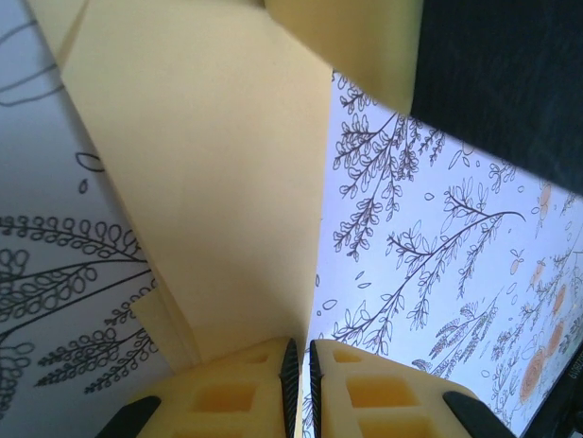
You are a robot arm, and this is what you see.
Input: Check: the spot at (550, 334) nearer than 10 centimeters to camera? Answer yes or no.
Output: No.
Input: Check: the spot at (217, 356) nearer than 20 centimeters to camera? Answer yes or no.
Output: Yes.
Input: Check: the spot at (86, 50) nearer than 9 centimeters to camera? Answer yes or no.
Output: Yes.
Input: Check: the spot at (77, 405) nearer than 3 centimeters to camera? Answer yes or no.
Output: No.
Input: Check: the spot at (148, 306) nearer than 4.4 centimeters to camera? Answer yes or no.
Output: No.
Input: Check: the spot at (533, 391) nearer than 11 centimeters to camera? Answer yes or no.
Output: No.
